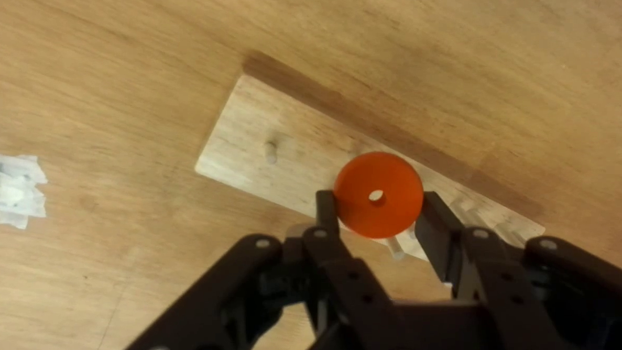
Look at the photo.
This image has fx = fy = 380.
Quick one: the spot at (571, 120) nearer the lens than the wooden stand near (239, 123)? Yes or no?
No.
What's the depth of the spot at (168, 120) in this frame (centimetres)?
From the viewpoint of this photo, the spot at (168, 120) is 17.9 centimetres away.
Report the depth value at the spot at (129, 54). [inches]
The spot at (129, 54) appears at a camera distance of 6.4 inches.
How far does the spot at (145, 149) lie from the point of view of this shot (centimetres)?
The z-distance from the camera to the spot at (145, 149) is 18.4 centimetres.
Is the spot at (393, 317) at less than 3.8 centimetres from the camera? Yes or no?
No.
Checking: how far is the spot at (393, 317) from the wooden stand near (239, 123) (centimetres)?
distance from the spot at (393, 317) to the wooden stand near (239, 123) is roughly 12.7 centimetres
